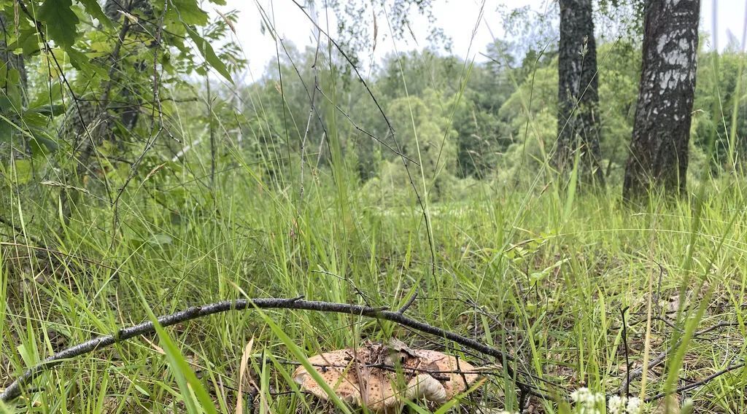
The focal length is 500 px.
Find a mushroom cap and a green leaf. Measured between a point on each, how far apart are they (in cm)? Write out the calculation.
Mushroom cap: at (447, 371), depth ≈ 38.2 cm
Green leaf: at (208, 54), depth ≈ 52.2 cm
Gap in the image plane ≈ 36.3 cm
Depth gap = 52.2 − 38.2 = 14.0 cm
Straight-line distance = √(gap in the image plane² + depth gap²) = √(36.3² + 14.0²) = 38.9 cm
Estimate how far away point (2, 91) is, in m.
0.546
